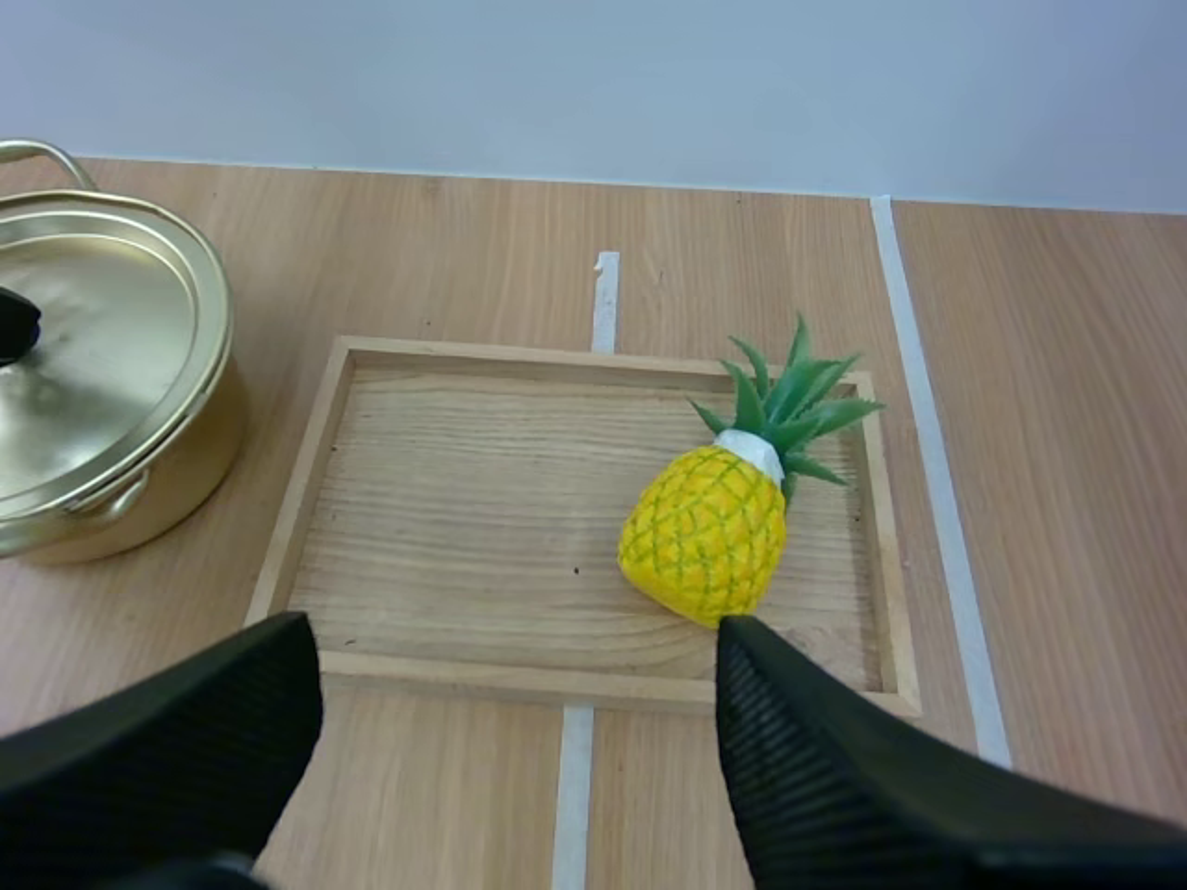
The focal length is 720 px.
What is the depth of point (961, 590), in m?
0.315
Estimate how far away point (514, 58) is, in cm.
37.6
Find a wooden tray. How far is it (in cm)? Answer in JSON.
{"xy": [468, 483], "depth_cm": 32.8}
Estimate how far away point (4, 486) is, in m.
0.254
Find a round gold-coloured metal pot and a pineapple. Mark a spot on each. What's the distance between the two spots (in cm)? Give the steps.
Round gold-coloured metal pot: at (121, 388), depth ≈ 27.6 cm
Pineapple: at (701, 538), depth ≈ 25.6 cm
Offset in the image plane ≈ 22.9 cm
Depth offset = 27.6 − 25.6 = 2.0 cm
Distance = √(offset in the image plane² + depth offset²) = √(22.9² + 2.0²) = 23.0 cm
